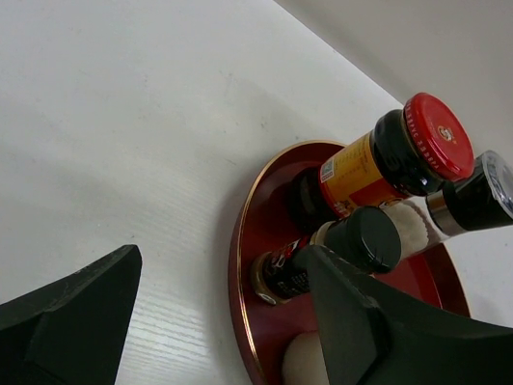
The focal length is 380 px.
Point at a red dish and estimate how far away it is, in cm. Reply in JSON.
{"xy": [265, 329], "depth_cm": 27.6}
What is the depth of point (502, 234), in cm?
60.4
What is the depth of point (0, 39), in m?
0.25
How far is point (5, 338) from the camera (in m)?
0.06
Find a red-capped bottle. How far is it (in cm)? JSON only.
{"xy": [418, 149], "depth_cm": 23.7}
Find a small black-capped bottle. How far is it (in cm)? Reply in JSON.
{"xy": [364, 239], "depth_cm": 20.5}
